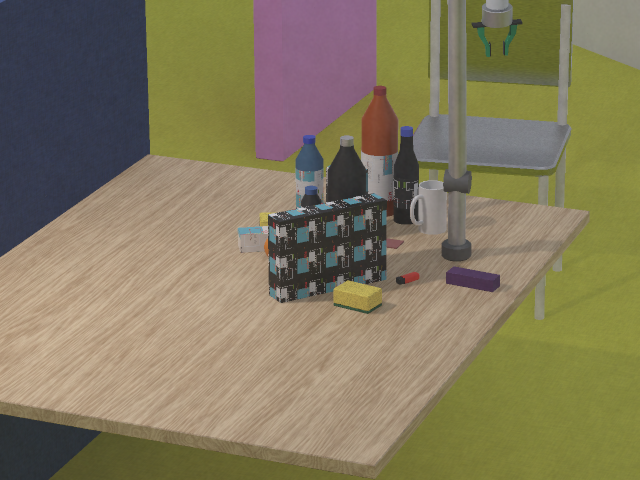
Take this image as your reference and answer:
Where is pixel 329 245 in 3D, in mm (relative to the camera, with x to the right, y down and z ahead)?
(21, 12, 5172)

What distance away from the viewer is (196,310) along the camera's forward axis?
5120mm

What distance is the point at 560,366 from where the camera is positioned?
252.76 inches

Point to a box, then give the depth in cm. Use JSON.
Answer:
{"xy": [327, 246], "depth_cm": 517.0}

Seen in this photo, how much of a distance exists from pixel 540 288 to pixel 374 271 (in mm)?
1520

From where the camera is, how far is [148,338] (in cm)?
497.8

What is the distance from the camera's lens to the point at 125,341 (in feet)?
16.287

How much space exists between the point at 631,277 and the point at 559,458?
4.101 feet

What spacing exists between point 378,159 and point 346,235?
0.459 metres

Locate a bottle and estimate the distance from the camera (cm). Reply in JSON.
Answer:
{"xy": [405, 179], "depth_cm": 556.5}

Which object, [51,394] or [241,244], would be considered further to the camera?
[241,244]

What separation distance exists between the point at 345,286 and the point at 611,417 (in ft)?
4.123

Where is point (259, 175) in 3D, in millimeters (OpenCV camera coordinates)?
(-152, -162, 5939)

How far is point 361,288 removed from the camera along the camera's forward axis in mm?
5125

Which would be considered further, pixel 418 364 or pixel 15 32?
pixel 15 32

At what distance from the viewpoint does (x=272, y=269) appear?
515.9 cm

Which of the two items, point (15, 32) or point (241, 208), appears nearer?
point (15, 32)

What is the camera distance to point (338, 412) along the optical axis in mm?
4633

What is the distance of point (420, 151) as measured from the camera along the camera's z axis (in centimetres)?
669.0
